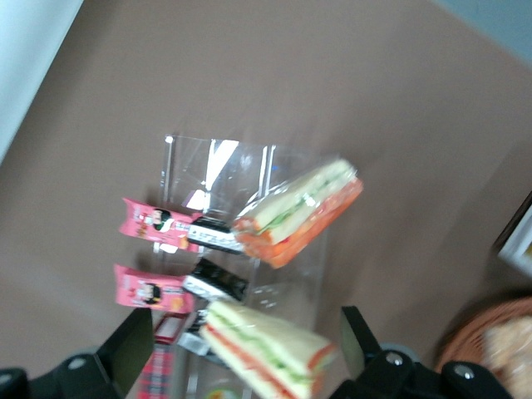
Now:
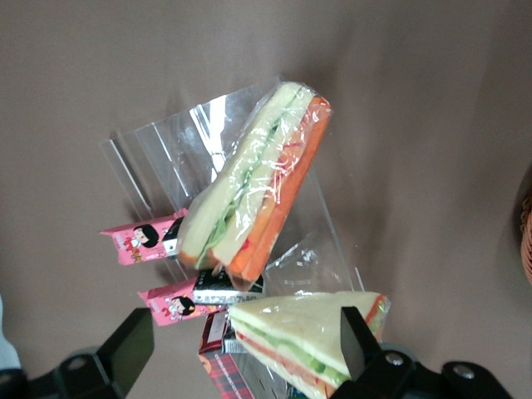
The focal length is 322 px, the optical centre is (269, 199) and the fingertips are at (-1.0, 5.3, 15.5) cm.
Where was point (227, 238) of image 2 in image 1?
[280, 229]
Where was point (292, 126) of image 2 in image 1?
[337, 187]
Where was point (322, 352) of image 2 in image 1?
[288, 353]
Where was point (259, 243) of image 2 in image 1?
[293, 244]
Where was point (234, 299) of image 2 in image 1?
[217, 298]
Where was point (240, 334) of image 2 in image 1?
[209, 327]
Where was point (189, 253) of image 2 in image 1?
[257, 222]
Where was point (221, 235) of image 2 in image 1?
[279, 224]
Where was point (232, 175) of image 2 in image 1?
[295, 194]
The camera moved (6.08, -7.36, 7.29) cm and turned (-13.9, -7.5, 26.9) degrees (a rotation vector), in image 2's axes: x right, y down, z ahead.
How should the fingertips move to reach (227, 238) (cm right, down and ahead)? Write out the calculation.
In image 1: (280, 229)
Lens distortion: small
With the camera's turn undone = (280, 229) rotated by (13.9, 7.5, -26.9) degrees = (316, 135)
Parallax in y = 135 − 238 = -103 px
Pixels from centre = 135 − 199 = -64 px
Depth = (focal length × move down − pixels from centre × move ahead) ÷ parallax = (322 × (-7.36) − (-64) × 7.29) ÷ (-103) = (-2369.92 − (-466.56)) ÷ (-103) = -1903.36 ÷ (-103) = 18.5 cm
Right of the camera = (x − centre x) × depth ÷ focal length = (227 − 269) × 18.5 ÷ 322 = -2.4 cm
Down from the camera = (y − centre y) × depth ÷ focal length = (238 − 199) × 18.5 ÷ 322 = 2.2 cm
From the fingertips = (right, down, depth) − fingertips = (-2.4, 2.2, 18.5) − (-1.0, 5.3, 15.5) = (-1.4, -3.1, 3.0) cm
Between the fingers? no
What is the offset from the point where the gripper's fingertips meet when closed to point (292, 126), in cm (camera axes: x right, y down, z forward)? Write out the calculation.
In image 1: (337, 187)
Lens distortion: small
With the camera's turn undone = (337, 187) rotated by (13.9, 7.5, -26.9) degrees = (353, 64)
Parallax in y = 64 − 126 = -62 px
Pixels from centre = 64 − 199 = -135 px
Depth = (focal length × move down − pixels from centre × move ahead) ÷ parallax = (322 × (-7.36) − (-135) × 7.29) ÷ (-62) = (-2369.92 − (-984.15)) ÷ (-62) = -1385.77 ÷ (-62) = 22.4 cm
Right of the camera = (x − centre x) × depth ÷ focal length = (292 − 269) × 22.4 ÷ 322 = 1.6 cm
Down from the camera = (y − centre y) × depth ÷ focal length = (126 − 199) × 22.4 ÷ 322 = -5.1 cm
From the fingertips = (right, down, depth) − fingertips = (1.6, -5.1, 22.4) − (-1.0, 5.3, 15.5) = (2.6, -10.4, 6.9) cm
Between the fingers? no
